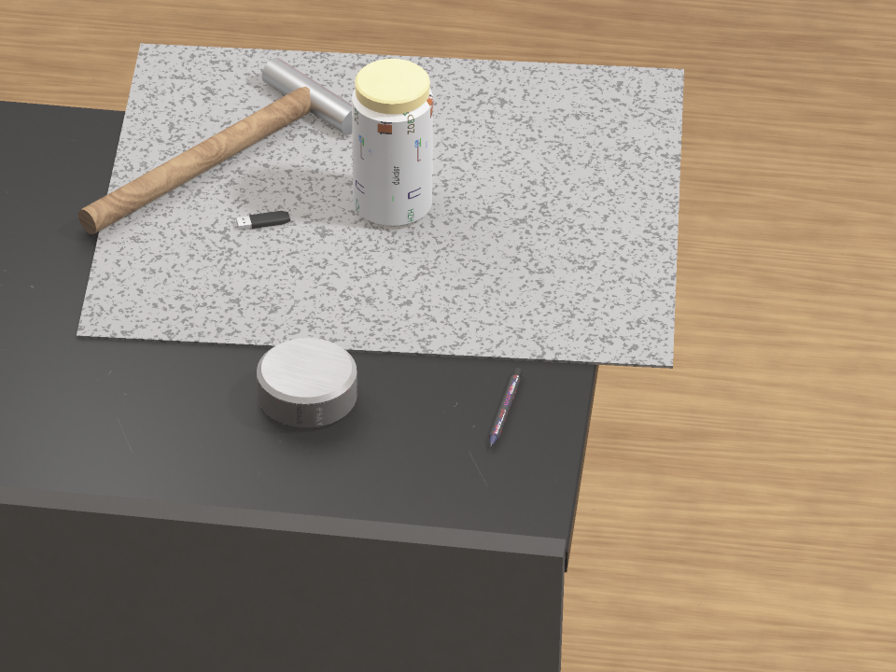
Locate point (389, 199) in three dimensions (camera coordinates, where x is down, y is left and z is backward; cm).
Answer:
(-12.2, 5.2, -345.7)

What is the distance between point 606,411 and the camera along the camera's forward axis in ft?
14.55

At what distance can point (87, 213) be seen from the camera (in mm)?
3458

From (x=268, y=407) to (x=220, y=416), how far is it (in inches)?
1.71

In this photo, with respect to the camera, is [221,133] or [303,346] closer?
[303,346]

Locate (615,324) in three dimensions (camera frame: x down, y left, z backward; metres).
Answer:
(-0.010, -0.146, -3.384)

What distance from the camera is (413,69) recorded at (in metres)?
3.43

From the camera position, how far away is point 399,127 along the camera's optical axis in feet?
11.17

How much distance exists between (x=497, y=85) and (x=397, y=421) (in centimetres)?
48.2

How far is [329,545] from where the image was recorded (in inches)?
116.60

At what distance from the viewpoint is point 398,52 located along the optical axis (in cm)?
495.8

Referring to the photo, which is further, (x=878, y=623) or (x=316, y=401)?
(x=878, y=623)

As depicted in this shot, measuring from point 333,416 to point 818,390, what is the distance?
1298 millimetres

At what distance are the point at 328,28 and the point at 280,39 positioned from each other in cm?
6.6

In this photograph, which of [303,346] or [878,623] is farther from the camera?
[878,623]

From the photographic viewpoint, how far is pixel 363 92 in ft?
11.16

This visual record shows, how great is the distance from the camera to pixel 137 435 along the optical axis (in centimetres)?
327.2
